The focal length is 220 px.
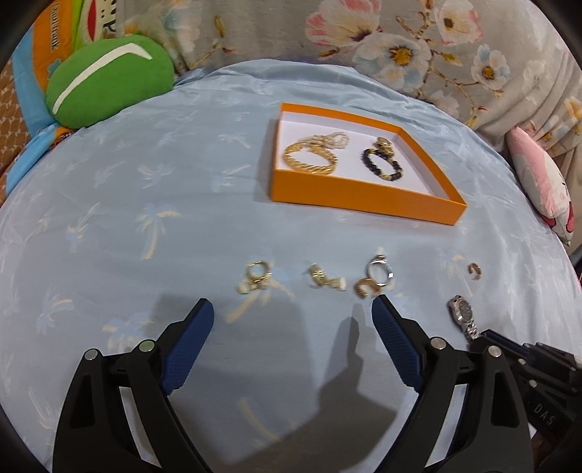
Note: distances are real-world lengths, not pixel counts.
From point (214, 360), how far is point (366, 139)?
0.346 m

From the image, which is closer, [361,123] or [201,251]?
[201,251]

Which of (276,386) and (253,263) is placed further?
(253,263)

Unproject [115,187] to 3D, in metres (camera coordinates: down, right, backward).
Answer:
(-0.051, -0.184, -0.178)

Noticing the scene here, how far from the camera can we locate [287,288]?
0.452 ft

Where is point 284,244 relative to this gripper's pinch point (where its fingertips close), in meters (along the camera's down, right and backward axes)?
(-0.029, -0.004, -0.030)

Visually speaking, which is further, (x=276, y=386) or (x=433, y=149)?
(x=433, y=149)

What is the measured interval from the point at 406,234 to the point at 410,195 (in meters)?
0.036

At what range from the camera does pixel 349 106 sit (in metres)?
0.425

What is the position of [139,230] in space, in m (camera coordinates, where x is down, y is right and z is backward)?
(-0.005, -0.121, -0.150)

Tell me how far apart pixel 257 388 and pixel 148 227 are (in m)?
0.141

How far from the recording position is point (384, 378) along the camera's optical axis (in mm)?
104

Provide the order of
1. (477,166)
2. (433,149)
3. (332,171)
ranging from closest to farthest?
(332,171), (433,149), (477,166)

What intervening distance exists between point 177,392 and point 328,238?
0.146 meters

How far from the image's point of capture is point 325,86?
0.429 m

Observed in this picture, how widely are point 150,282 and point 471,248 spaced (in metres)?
0.300

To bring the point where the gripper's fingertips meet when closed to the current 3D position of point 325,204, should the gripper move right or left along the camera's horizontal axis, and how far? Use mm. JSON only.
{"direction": "right", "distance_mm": 30}

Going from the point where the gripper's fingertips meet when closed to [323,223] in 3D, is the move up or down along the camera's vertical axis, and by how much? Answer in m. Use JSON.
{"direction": "up", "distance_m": 0.045}

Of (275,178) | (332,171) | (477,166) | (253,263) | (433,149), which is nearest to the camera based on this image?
(253,263)

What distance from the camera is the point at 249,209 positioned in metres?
0.179

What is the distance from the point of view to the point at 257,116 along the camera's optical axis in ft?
1.065

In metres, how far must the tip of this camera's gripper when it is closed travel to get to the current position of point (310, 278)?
0.020

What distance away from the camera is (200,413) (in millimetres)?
81

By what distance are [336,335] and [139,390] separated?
0.351ft

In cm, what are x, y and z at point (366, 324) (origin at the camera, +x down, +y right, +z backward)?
(5.5, 4.7, -12.7)

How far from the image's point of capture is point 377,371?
0.353 ft

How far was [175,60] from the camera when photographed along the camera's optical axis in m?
0.416
